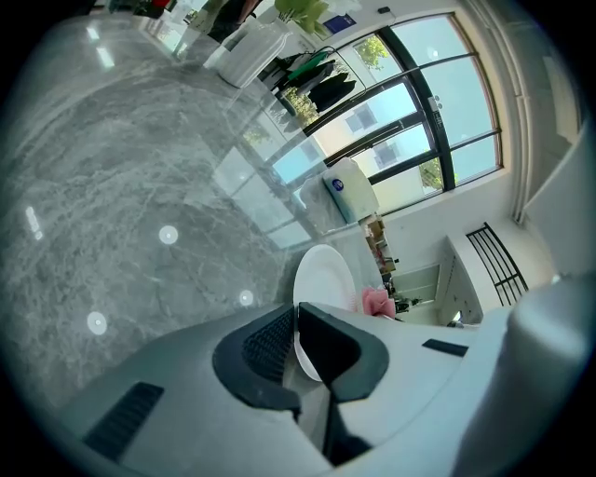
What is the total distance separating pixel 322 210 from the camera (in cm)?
23.8

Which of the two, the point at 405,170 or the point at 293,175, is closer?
the point at 293,175

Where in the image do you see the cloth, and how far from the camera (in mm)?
(376, 301), 163 mm

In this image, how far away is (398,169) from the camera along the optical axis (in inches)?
96.34

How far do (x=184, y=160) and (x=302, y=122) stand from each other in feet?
10.811

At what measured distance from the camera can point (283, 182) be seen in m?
0.167

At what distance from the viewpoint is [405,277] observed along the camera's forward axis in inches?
165.90

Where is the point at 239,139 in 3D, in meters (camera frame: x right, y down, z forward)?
(-0.062, -0.105, 0.127)

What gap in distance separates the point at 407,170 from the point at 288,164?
3494 millimetres

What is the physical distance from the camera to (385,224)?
124.33 inches

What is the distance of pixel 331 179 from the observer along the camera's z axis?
10.87 inches

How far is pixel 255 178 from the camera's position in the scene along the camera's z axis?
12.9 centimetres

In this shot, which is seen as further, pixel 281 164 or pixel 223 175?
pixel 281 164

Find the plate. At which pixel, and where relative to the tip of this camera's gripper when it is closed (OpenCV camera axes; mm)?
(320, 279), offset (19, -5, 45)

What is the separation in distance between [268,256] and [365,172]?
3360mm

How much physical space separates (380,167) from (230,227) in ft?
11.194

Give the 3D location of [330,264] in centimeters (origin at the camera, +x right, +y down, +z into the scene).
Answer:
(4.1, 3.5, 17.1)

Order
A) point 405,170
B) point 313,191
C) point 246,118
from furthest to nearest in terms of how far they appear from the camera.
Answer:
point 405,170, point 313,191, point 246,118

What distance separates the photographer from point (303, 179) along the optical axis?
8.56 inches
